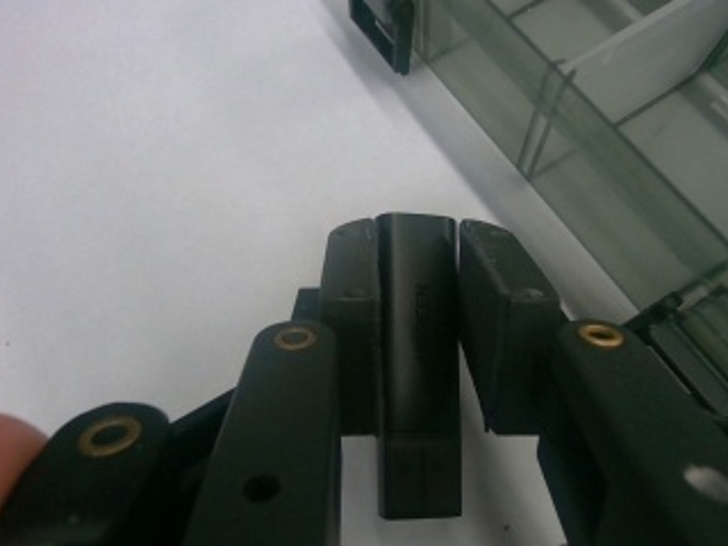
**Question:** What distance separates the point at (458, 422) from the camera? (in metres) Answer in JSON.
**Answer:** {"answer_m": 0.090}

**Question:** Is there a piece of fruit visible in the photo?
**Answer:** No, there is no fruit visible in the photo.

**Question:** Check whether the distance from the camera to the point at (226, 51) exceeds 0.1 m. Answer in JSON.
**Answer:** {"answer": true}

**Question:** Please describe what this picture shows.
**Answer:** A black gripper holds a small, dark, rectangular object above a white surface, with a transparent divided container at the upper right.

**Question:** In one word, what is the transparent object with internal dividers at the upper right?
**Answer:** Container

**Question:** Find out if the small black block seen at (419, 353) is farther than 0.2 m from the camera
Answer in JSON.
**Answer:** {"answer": false}

